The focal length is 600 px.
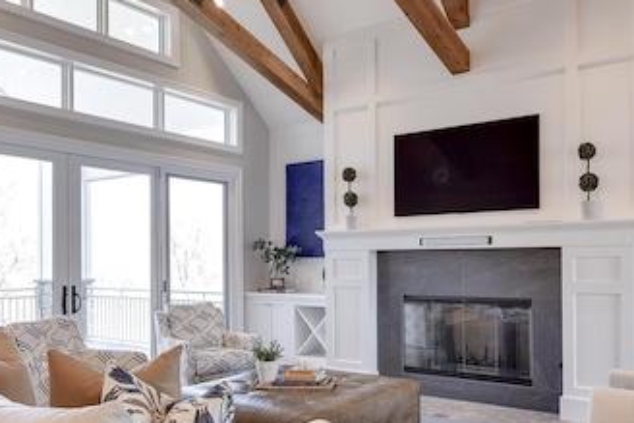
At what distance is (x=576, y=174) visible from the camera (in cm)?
479

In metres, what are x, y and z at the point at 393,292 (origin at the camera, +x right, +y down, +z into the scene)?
(0.75, 0.80, 5.73)

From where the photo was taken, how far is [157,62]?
659 cm

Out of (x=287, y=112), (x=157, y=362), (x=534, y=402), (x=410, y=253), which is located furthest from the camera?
(x=287, y=112)

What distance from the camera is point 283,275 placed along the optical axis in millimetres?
7528

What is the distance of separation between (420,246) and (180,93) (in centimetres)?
328

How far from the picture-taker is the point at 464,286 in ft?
17.4

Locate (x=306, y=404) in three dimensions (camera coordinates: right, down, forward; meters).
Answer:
(-0.05, 1.08, 3.25)

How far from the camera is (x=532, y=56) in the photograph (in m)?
5.07

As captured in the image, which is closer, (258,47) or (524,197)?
(524,197)

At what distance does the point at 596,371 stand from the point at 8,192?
5142 millimetres

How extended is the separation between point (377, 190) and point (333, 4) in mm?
1893

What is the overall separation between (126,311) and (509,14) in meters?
4.65

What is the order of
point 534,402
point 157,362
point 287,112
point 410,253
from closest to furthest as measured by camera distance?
point 157,362 → point 534,402 → point 410,253 → point 287,112

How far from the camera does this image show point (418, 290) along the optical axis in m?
5.57

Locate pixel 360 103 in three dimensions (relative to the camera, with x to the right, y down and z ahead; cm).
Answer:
(45, -107, 606)

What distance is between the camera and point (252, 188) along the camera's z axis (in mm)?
7568

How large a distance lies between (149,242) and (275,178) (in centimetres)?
200

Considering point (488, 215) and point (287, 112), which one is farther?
point (287, 112)

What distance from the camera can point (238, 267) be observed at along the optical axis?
7.29 metres

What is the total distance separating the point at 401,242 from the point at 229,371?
1.94m

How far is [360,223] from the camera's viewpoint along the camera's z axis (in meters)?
6.00

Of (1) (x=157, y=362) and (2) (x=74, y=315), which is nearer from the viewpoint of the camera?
(1) (x=157, y=362)
